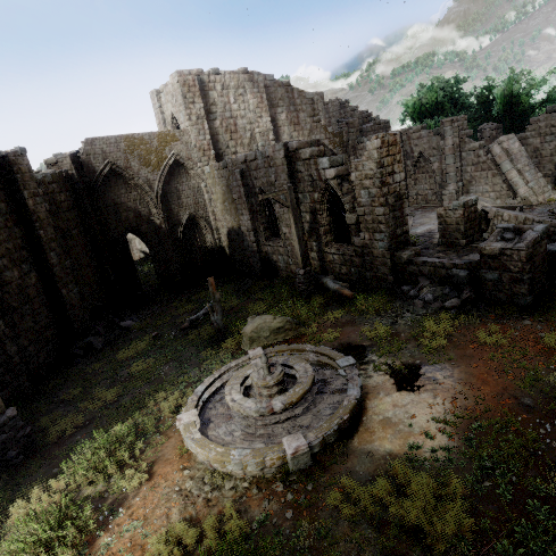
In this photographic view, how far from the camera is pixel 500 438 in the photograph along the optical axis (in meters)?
6.20

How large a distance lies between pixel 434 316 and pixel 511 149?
17411 mm

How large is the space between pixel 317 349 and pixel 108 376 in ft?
25.5

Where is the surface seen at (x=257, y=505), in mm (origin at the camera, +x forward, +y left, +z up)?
(6297, 324, -3807)

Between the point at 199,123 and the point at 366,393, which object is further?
the point at 199,123

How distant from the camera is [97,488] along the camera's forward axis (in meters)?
7.75

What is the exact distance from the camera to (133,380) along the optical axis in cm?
1233

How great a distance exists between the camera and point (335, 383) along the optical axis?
8.46 metres

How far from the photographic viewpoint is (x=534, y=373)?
752 centimetres

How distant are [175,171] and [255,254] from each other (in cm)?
780

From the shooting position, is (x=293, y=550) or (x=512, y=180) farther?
(x=512, y=180)

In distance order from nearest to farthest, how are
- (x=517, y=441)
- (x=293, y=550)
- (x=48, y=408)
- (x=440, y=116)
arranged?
1. (x=293, y=550)
2. (x=517, y=441)
3. (x=48, y=408)
4. (x=440, y=116)

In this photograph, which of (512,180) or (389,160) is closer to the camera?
(389,160)

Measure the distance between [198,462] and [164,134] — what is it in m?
20.5

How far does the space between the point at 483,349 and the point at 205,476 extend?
691 cm

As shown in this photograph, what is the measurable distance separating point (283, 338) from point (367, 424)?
5171 mm

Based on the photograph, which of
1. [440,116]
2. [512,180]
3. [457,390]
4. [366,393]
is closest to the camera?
[457,390]

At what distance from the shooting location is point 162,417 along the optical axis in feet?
31.2

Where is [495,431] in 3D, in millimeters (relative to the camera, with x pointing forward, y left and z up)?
(6263, -3817, -2679)

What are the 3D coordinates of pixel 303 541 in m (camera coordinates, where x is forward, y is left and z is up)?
(5.37, -0.38, -3.78)

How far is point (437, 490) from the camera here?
5.56 m

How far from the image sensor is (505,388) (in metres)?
7.34

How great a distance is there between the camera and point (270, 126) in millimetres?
26811
